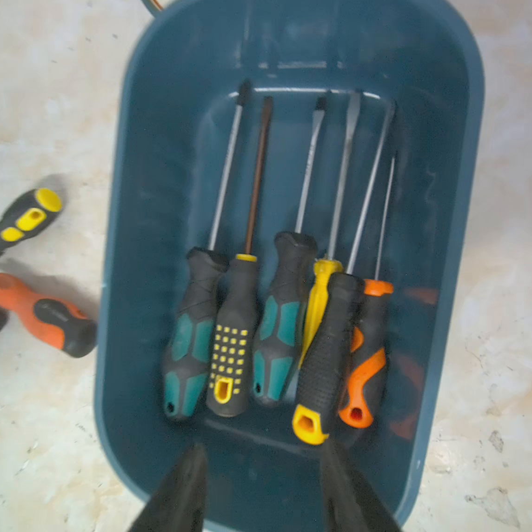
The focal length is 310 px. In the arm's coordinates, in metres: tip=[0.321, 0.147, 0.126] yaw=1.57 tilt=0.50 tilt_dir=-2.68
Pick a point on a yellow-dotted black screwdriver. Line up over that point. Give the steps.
Yellow-dotted black screwdriver: at (238, 314)
Spot straight below the gripper: (301, 363)
Gap right in the image ≈ -0.039 m
Gap up in the image ≈ 0.023 m
Image right, in the arm's axes = (cos(yaw), sin(yaw)) = (cos(1.57), sin(1.57)) = (0.001, 1.000)
Image up, in the arm's axes = (-sin(yaw), cos(yaw)) = (-1.000, 0.001)
Move = gap right * image right + gap up * image up = -0.039 * (0.001, 1.000) + 0.023 * (-1.000, 0.001) = (-0.023, -0.039) m
Goal = tip + move = (0.321, 0.147) + (-0.023, -0.039) = (0.298, 0.108) m
Length of the move = sqrt((-0.023)^2 + (-0.039)^2) = 0.045 m
Already lined up (within 0.02 m)? 0.045 >= 0.02, so no
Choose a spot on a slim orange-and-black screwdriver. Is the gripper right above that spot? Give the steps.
Slim orange-and-black screwdriver: at (55, 321)
Spot straight below the gripper: (301, 363)
Gap right in the image ≈ -0.175 m
Gap up in the image ≈ 0.014 m
Image right, in the arm's axes = (cos(yaw), sin(yaw)) = (cos(1.57), sin(1.57)) = (0.001, 1.000)
Image up, in the arm's axes = (-sin(yaw), cos(yaw)) = (-1.000, 0.001)
Move = gap right * image right + gap up * image up = -0.175 * (0.001, 1.000) + 0.014 * (-1.000, 0.001) = (-0.014, -0.175) m
Goal = tip + move = (0.321, 0.147) + (-0.014, -0.175) = (0.307, -0.028) m
Length of the move = sqrt((-0.014)^2 + (-0.175)^2) = 0.176 m
Lined up (within 0.02 m)? 0.176 >= 0.02, so no
